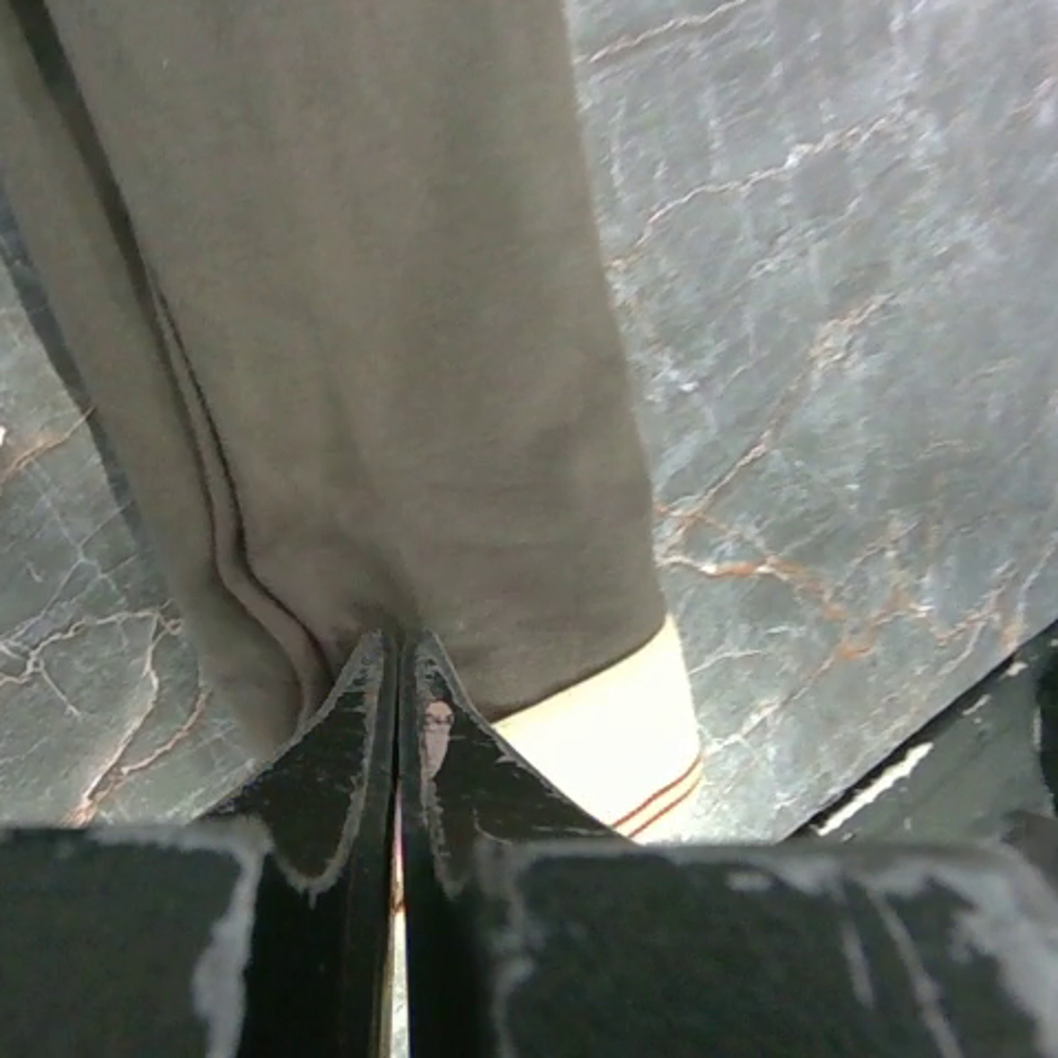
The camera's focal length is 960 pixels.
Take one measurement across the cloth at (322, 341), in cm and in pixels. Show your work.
Physical size ≈ 8.5 cm
Edge pixels: (85, 385), (608, 288)
Size in the image = √((608 - 85)² + (385 - 288)²) = 532 px
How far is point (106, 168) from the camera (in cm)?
12.3
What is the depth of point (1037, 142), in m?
0.23
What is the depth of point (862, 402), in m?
0.22
